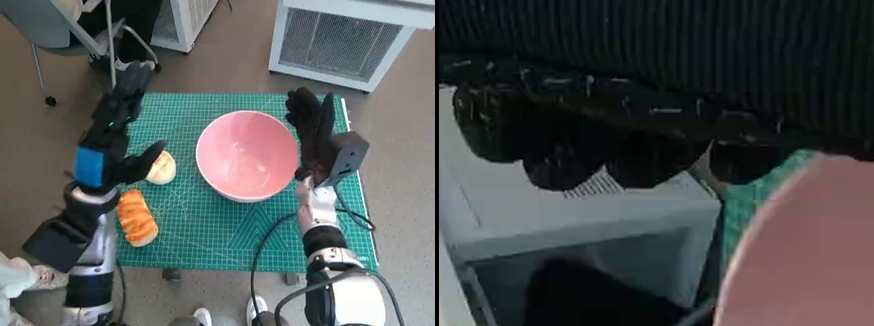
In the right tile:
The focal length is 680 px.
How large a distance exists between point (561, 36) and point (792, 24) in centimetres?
2.3

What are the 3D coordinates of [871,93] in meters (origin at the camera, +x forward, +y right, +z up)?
(0.060, 0.017, 0.005)

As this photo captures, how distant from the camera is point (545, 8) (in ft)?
0.226

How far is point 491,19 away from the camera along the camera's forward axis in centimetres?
7.1

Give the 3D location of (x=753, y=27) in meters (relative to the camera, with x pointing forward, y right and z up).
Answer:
(0.063, 0.008, 0.012)

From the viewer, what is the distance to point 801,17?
61 mm

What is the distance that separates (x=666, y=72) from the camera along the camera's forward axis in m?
0.067

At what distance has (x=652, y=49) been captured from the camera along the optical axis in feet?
0.219

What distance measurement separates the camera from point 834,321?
0.582 ft

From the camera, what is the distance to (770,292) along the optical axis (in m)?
0.173

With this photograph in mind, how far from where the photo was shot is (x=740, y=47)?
6.4 centimetres

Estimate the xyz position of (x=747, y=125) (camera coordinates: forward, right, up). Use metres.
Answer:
(0.067, 0.008, 0.003)

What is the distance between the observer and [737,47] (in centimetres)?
6.4
